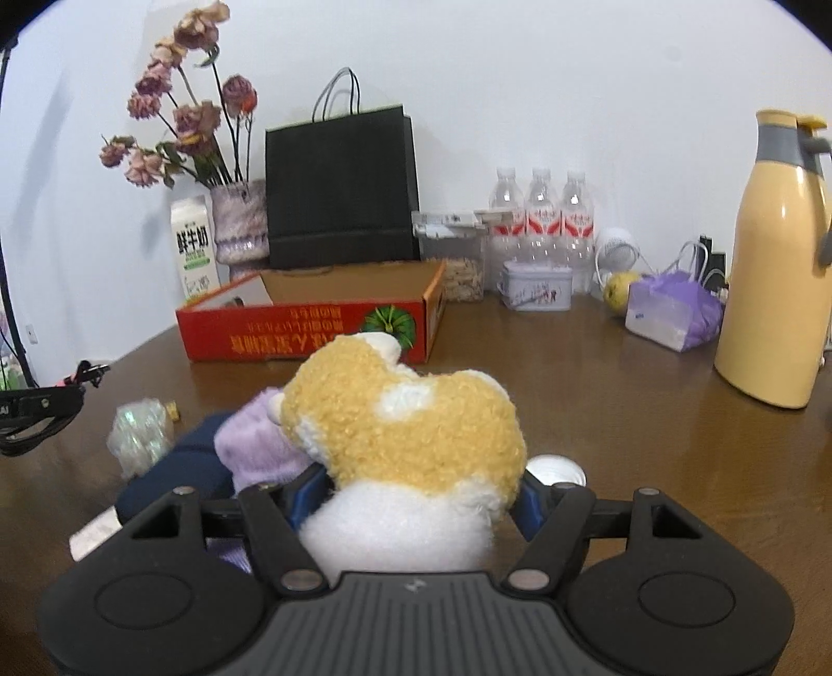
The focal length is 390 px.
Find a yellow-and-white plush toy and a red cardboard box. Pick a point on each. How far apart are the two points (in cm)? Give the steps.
Yellow-and-white plush toy: at (426, 458), depth ≈ 10.3 cm
Red cardboard box: at (267, 315), depth ≈ 40.3 cm
Difference across the image ≈ 19.1 cm
Depth difference = 40.3 − 10.3 = 30.0 cm
Total distance = √(difference across the image² + depth difference²) = √(19.1² + 30.0²) = 35.6 cm
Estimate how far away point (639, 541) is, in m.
0.064
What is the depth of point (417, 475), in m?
0.102
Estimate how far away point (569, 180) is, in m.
0.572
